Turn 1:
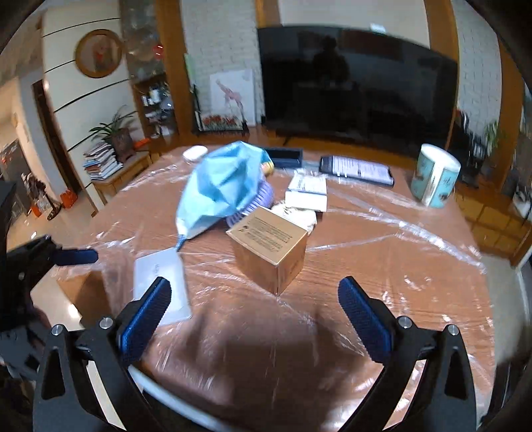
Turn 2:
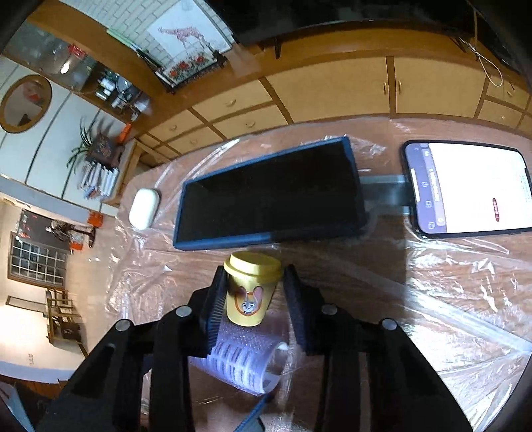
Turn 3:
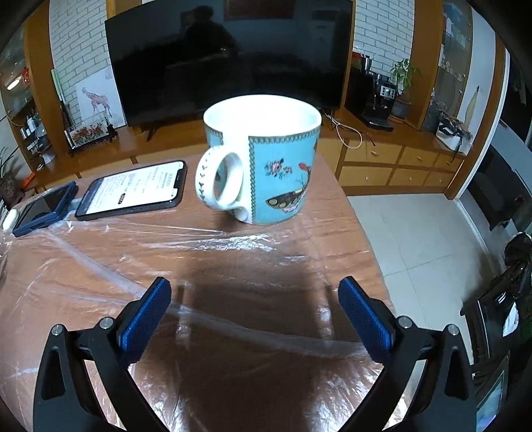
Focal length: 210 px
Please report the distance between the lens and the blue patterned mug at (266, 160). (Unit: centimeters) ~10.8 cm.
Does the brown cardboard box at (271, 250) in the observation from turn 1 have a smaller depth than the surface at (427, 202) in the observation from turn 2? No.
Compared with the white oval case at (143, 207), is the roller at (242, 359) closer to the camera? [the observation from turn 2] Yes.
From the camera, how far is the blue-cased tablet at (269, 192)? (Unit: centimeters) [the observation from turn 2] ~13.9 cm.
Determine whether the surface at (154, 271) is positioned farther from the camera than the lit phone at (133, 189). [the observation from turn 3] No.
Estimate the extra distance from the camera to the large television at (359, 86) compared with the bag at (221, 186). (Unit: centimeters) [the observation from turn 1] ~66.6 cm.
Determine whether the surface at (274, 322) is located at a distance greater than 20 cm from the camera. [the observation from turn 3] No.
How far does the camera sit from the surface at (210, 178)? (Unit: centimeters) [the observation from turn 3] ~9.7 cm.
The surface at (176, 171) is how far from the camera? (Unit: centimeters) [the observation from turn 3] ~19.2 cm.
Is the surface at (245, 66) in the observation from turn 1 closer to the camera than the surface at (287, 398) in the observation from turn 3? No.
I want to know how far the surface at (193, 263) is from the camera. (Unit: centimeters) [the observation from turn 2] ~17.8 cm.
